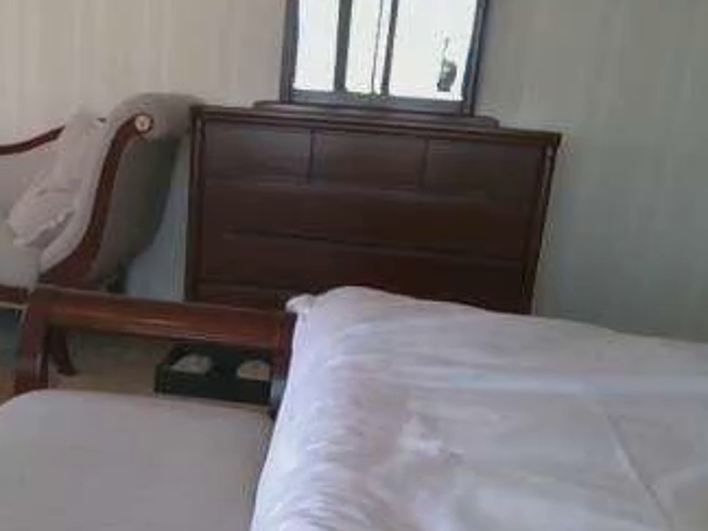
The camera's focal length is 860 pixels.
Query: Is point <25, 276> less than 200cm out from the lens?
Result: no
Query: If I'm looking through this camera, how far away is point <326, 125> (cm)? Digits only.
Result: 286.0
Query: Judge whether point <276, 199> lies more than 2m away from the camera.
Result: yes
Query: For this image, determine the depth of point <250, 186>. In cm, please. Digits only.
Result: 290.0
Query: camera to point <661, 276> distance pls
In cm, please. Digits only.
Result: 340.0
